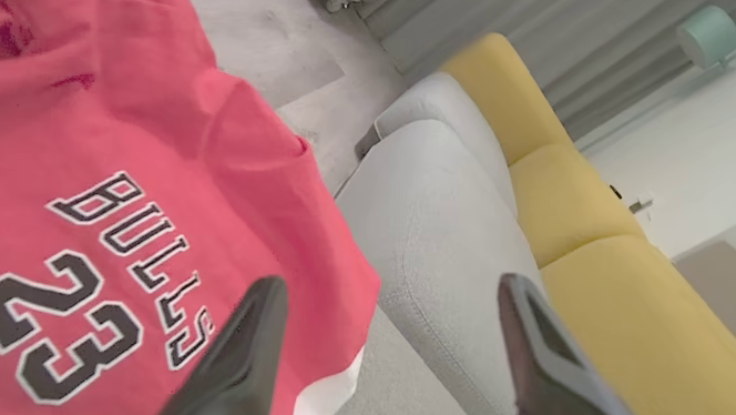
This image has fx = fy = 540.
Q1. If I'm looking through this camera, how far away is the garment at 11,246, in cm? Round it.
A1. 14

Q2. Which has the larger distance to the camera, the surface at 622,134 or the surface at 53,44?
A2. surface at 622,134

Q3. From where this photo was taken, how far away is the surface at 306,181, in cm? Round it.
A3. 24

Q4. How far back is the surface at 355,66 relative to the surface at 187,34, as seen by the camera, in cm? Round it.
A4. 236

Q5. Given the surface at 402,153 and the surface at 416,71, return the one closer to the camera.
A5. surface at 402,153

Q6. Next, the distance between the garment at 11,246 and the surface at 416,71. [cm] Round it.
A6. 358

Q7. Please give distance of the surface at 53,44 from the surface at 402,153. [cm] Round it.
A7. 108

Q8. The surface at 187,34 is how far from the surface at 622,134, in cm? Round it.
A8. 337

